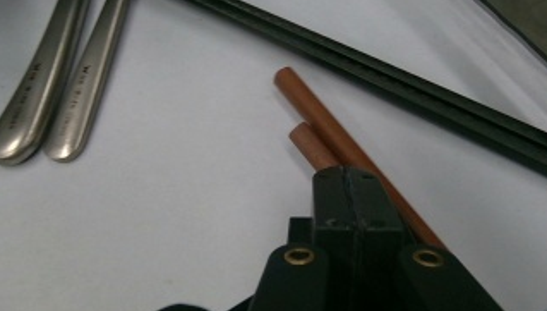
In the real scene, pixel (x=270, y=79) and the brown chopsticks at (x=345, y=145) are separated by 0.047m, point to point.
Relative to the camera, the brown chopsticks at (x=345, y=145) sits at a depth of 0.107m.
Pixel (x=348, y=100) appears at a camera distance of 0.130m.
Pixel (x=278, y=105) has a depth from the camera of 0.133m.
